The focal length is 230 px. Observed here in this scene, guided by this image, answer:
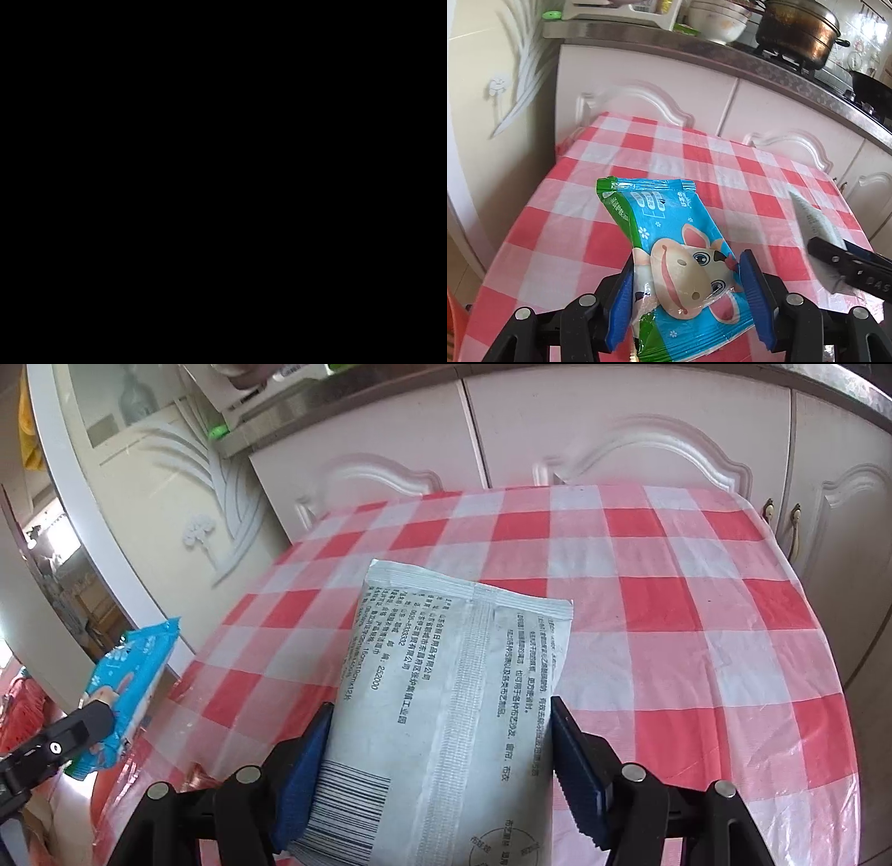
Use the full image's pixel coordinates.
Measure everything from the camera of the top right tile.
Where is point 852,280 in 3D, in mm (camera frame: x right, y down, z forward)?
(141, 76, 124)

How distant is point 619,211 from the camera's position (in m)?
0.12

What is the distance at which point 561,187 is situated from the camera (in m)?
0.28

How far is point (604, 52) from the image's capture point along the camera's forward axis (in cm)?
42.5

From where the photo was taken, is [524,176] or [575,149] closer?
[575,149]

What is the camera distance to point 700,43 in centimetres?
38.6

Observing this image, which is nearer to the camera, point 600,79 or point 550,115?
point 600,79

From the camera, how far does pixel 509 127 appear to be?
44.9 cm

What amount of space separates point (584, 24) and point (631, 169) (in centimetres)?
32.8

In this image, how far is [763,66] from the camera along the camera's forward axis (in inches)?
15.61

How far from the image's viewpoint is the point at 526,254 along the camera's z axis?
19.9 centimetres

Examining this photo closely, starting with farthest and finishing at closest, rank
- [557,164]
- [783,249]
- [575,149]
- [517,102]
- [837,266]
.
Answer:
[517,102], [575,149], [557,164], [783,249], [837,266]

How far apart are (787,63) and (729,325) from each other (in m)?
0.71

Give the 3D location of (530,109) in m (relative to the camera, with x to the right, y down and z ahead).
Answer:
(-0.371, -0.191, 0.511)

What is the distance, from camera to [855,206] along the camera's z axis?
60.6cm

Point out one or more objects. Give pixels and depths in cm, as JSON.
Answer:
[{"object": "red-checked table", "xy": [655, 158], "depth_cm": 38.4}, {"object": "cartoon cow", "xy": [678, 264], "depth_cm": 10.7}]

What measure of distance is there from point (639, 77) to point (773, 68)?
0.906 ft

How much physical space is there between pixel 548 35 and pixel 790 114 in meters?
0.58
